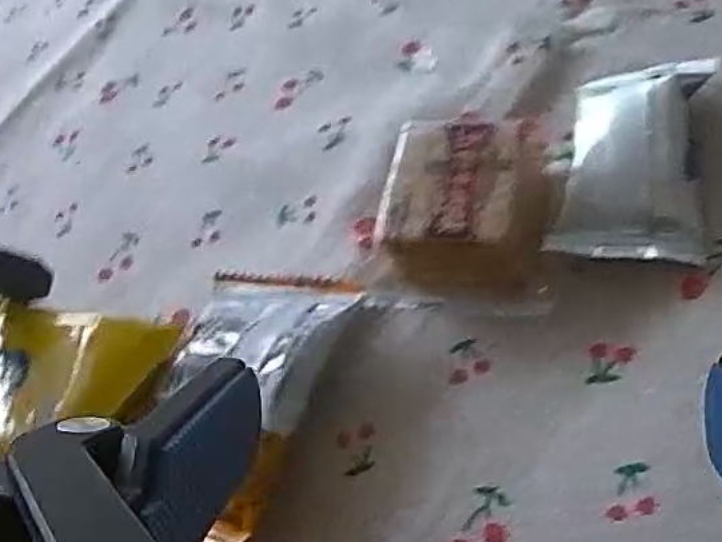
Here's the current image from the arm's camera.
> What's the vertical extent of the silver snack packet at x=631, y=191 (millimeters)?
~16 millimetres.
